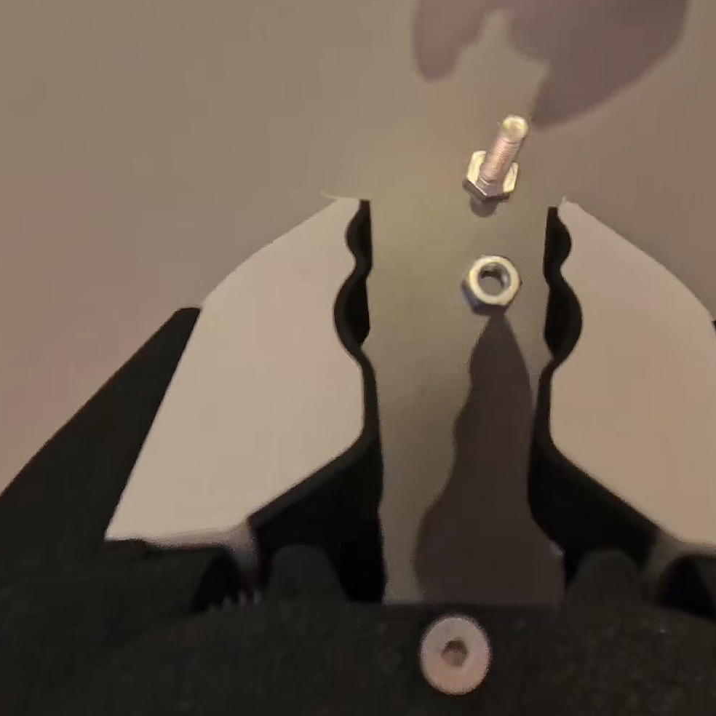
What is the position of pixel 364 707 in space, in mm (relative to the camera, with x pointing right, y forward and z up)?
(2, 53, -26)

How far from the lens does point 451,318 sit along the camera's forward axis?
0.617 ft

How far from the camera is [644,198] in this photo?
0.622 feet

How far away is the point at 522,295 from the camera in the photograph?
18.8 cm

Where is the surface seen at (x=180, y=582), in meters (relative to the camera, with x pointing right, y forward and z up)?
(-0.016, 0.067, -0.021)

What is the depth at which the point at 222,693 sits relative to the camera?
0.055 metres

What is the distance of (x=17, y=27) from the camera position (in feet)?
0.657

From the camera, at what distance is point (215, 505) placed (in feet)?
0.238

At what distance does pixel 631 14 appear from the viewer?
0.640 ft

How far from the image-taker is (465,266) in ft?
0.621

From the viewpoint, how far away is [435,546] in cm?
18.2
